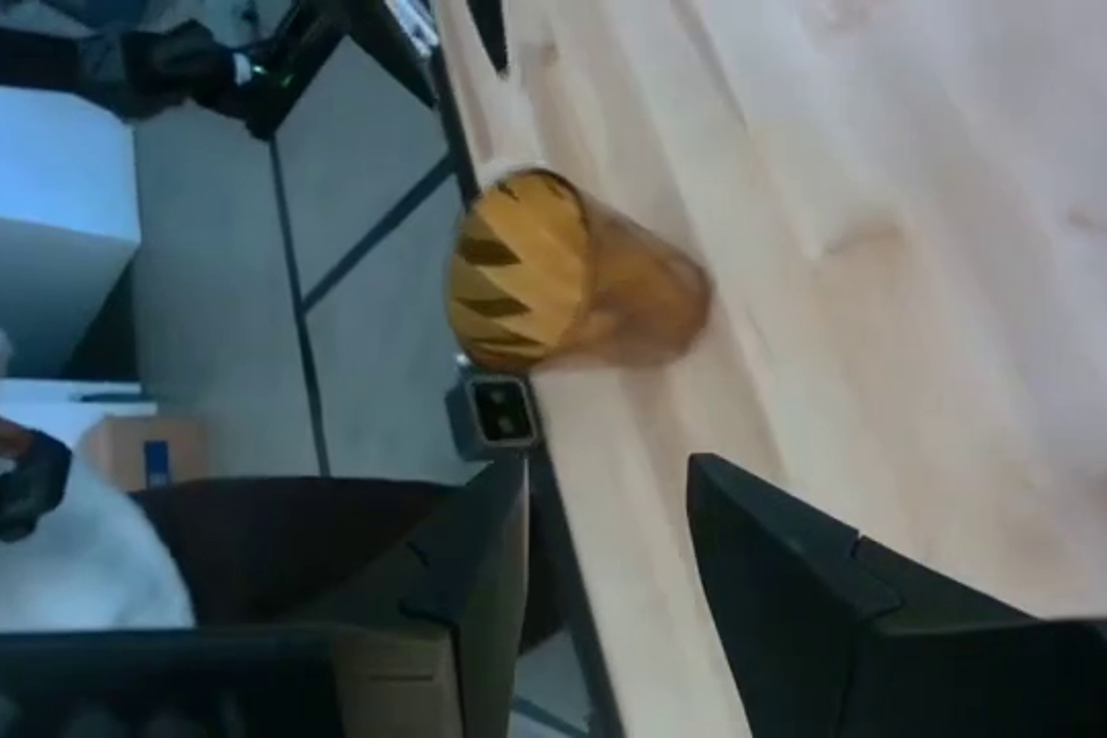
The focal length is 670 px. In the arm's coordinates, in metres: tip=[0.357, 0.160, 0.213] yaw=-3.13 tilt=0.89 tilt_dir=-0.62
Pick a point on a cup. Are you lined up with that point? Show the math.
Cup: at (554, 277)
Where the gripper would land, going straight down: (971, 465)
Error right in the picture ≈ -0.129 m
Error up in the picture ≈ 0.080 m
Picture right, in the arm's axes = (cos(yaw), sin(yaw)) = (cos(-3.13), sin(-3.13)) = (-1.000, -0.012)
Picture up, in the arm's axes = (-sin(yaw), cos(yaw)) = (0.012, -1.000)
Move = error right * picture right + error up * picture up = -0.129 * (-1.000, -0.012) + 0.080 * (0.012, -1.000) = (0.130, -0.078) m
New position = tip + move = (0.357, 0.160) + (0.130, -0.078) = (0.487, 0.082) m
Length of the move = sqrt(0.130^2 + (-0.078)^2) = 0.152 m
Lined up (within 0.02 m)? 0.152 >= 0.02, so no
